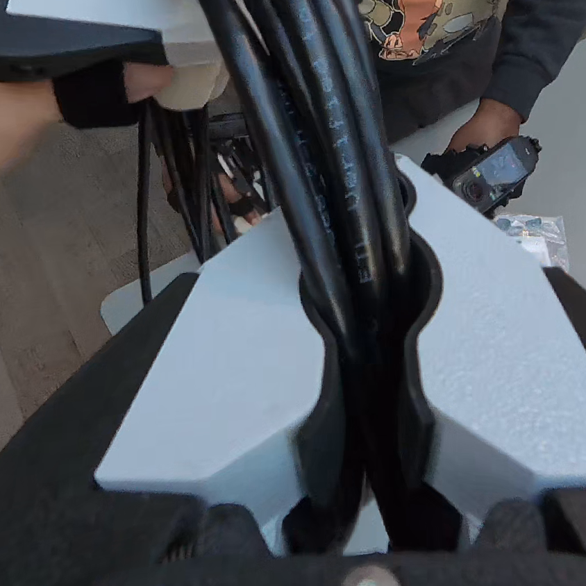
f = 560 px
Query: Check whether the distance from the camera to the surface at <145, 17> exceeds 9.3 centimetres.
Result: Yes.
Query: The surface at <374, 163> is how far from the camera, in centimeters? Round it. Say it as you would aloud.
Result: Nine centimetres.
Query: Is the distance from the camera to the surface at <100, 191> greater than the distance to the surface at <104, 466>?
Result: Yes.
